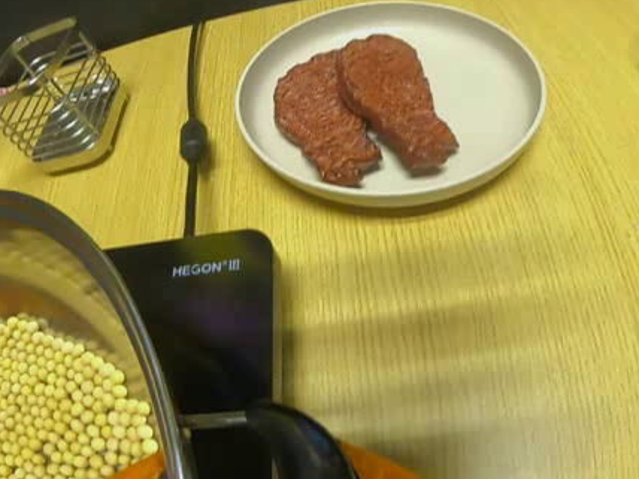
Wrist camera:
<question>What distance is the cooktop @ (208,315) from the camera at?
Options: 12.9 cm | 41.6 cm | 28.1 cm | 19.0 cm</question>
<answer>19.0 cm</answer>
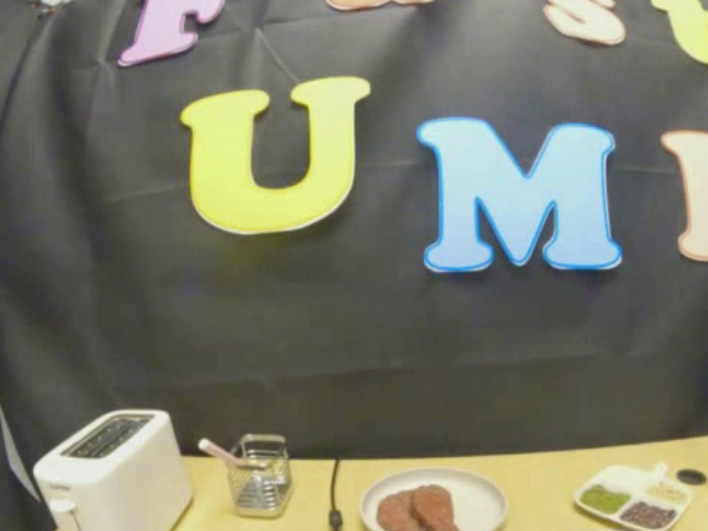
<question>What distance is the point at (624,214) from the camera at?
Options: 79.9 cm | 37.2 cm | 171.6 cm</question>
<answer>79.9 cm</answer>
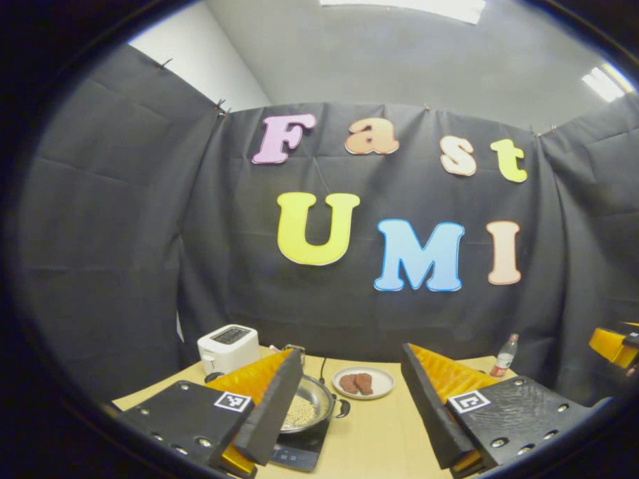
<question>What distance is the white toaster @ (228,347) from the camera at?
Options: 40.1 cm | 59.9 cm</question>
<answer>59.9 cm</answer>
